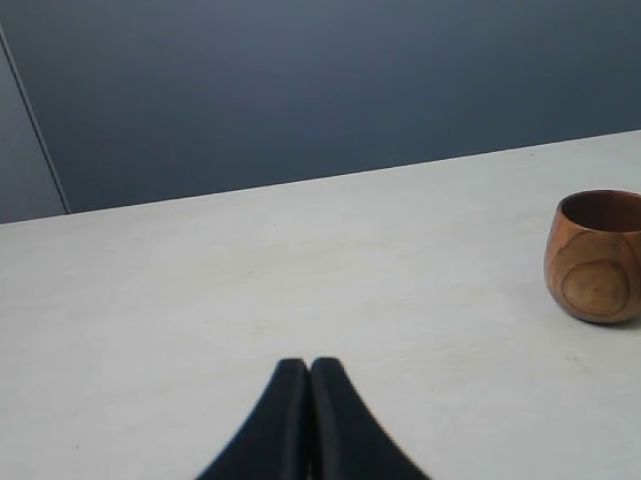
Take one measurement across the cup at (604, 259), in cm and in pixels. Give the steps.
Actual size ~ 9.5 cm
Opposite edges: (601, 324), (609, 191)
Size in the image = sqrt((609 - 601)**2 + (324 - 191)**2) = 133 px
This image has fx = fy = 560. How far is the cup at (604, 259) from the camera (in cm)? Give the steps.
Depth = focal length * actual size / size in the image = 560 * 9.5 / 133 = 40.0 cm
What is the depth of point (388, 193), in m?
0.626
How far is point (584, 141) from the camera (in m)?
0.693
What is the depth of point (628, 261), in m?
0.362
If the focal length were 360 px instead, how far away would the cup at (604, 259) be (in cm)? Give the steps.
Depth = focal length * actual size / size in the image = 360 * 9.5 / 133 = 25.7 cm
